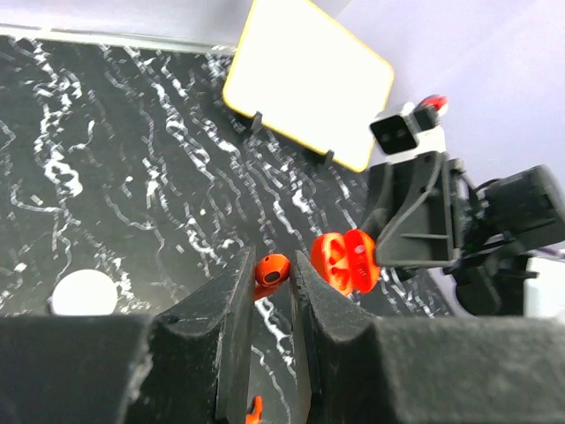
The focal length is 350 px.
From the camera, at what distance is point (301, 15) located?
0.542 meters

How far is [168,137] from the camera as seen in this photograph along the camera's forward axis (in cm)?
44.0

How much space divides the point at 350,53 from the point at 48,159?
1.621 ft

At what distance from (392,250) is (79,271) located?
0.847ft

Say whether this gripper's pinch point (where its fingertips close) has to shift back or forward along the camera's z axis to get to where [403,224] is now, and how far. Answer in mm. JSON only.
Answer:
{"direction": "forward", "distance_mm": 126}

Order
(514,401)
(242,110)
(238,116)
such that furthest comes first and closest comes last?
(238,116), (242,110), (514,401)

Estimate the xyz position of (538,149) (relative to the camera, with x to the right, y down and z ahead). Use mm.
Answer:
(425, -105, 555)

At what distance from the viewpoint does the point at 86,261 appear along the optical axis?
0.317m

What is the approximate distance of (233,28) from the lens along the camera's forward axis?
61.8 centimetres

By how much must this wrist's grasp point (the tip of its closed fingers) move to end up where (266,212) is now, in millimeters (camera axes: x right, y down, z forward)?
(-12, -21, 334)

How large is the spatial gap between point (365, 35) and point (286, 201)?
41.9cm

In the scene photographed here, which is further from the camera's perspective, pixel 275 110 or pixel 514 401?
pixel 275 110

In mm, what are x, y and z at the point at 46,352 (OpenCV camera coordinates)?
(-22, 13, 32)

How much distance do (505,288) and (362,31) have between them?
22.47 inches

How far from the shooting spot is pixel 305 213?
0.532 m

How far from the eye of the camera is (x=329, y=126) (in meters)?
0.592

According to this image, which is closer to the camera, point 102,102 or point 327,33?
point 102,102

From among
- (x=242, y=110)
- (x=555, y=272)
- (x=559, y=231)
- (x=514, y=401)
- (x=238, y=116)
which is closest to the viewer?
(x=514, y=401)

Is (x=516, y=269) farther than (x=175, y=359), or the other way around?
(x=516, y=269)

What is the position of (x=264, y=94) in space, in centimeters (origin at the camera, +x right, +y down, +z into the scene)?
(-1.8, -18.1, 52.2)

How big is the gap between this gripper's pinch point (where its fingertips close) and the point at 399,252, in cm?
15.3

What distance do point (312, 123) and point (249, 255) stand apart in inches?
18.67

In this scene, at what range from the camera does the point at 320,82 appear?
0.574 meters

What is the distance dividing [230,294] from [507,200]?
1.070 ft

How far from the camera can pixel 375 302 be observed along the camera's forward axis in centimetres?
53.7

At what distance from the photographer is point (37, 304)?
0.280m

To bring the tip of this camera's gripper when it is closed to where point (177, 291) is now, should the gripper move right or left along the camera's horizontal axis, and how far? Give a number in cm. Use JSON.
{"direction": "left", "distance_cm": 9.9}
